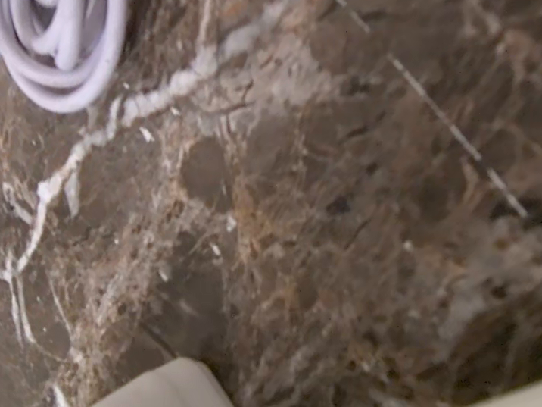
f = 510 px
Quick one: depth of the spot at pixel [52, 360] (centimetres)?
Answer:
18.3cm from the camera.
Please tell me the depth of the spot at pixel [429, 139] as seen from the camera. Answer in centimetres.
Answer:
Somewhere near 7.9cm.
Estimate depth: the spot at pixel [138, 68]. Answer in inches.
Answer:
Maybe 4.9in.
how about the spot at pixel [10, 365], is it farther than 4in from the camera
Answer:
yes
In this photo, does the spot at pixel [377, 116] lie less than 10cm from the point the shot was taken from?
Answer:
yes
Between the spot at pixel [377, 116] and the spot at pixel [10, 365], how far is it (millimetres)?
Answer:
Looks like 187mm.
